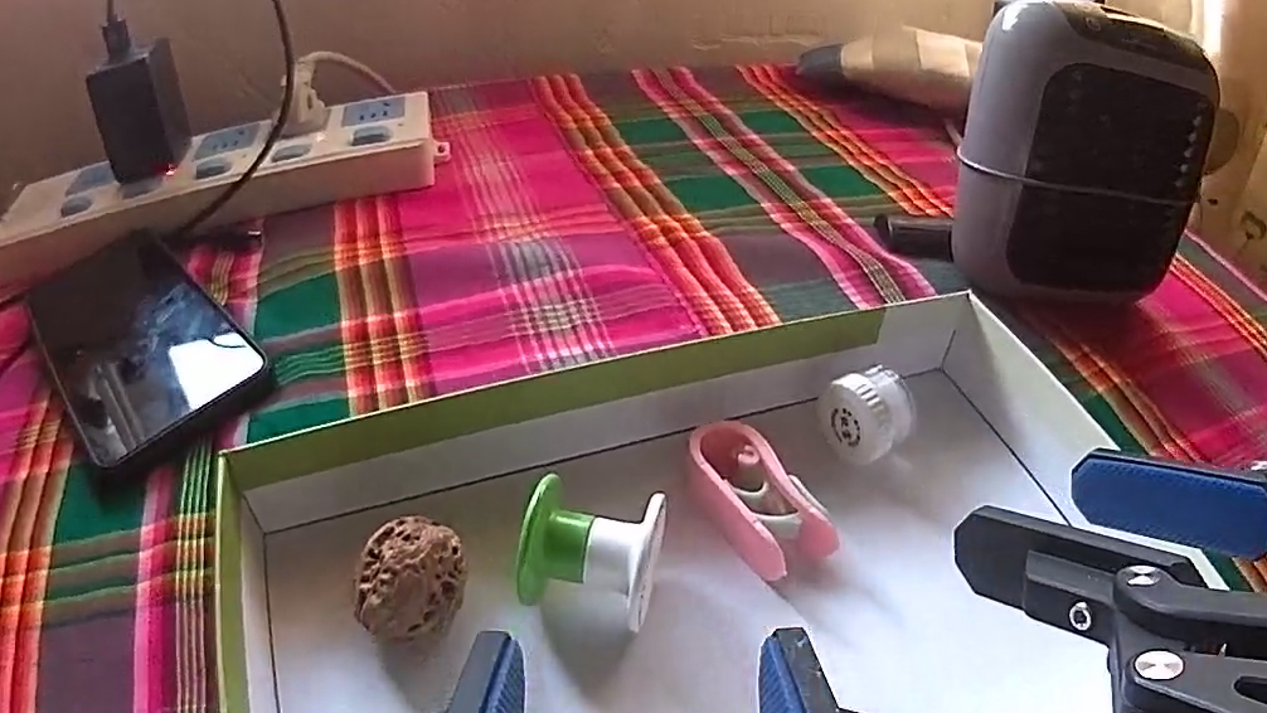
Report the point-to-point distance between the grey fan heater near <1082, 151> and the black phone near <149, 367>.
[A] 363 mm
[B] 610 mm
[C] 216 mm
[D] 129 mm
A
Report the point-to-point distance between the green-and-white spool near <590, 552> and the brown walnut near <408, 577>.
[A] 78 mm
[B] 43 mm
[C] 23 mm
B
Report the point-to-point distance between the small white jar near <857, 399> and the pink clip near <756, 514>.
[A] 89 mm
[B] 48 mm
B
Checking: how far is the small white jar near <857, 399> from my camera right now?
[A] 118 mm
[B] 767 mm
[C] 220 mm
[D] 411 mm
C
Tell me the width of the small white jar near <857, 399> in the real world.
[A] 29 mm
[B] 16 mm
A
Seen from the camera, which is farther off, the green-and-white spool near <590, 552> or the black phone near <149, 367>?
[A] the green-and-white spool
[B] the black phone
B
